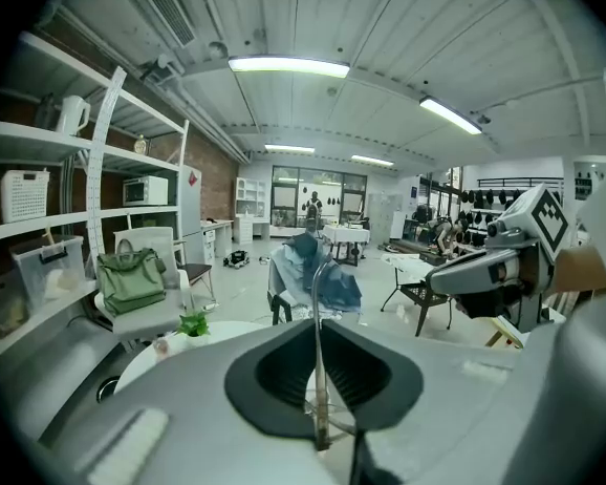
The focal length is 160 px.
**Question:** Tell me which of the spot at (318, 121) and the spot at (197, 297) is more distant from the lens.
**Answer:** My answer is the spot at (318, 121).

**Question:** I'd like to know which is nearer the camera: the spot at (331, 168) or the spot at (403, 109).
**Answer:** That's the spot at (403, 109).

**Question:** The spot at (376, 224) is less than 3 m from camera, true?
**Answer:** no

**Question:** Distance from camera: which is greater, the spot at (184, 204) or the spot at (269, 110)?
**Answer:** Probably the spot at (269, 110).

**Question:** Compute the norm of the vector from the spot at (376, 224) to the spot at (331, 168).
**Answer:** It comes to 2.2 m.

